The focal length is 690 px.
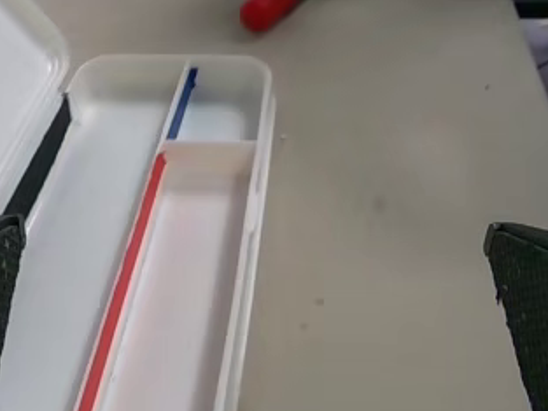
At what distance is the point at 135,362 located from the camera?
207 millimetres

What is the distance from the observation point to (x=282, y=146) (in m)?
0.275

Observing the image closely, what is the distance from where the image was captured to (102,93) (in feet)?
0.968

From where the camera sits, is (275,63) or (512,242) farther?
(275,63)

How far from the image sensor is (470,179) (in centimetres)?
26.2

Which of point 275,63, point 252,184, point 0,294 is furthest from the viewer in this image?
point 275,63

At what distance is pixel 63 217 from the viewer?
0.246 metres

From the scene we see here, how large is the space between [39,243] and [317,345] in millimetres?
104

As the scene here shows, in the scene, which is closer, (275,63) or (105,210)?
(105,210)

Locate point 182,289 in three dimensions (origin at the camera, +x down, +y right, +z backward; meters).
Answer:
(0.028, -0.030, -0.226)

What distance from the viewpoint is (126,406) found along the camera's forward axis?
197 millimetres

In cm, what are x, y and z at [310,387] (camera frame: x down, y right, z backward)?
(5.2, 1.0, -19.9)

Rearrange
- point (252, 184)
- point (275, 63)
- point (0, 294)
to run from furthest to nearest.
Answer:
point (275, 63) > point (252, 184) > point (0, 294)

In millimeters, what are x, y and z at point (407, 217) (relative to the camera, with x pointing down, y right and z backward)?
(4, 46, -247)

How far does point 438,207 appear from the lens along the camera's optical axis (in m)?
0.251

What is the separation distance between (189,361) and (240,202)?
67mm

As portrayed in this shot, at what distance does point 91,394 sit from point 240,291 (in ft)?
0.169

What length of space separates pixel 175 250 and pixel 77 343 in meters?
0.047

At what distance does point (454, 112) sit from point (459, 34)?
63mm

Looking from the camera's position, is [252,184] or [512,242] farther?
[252,184]

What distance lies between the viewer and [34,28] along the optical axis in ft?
0.911

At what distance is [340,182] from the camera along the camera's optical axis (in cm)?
25.9

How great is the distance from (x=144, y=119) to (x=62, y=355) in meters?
0.114
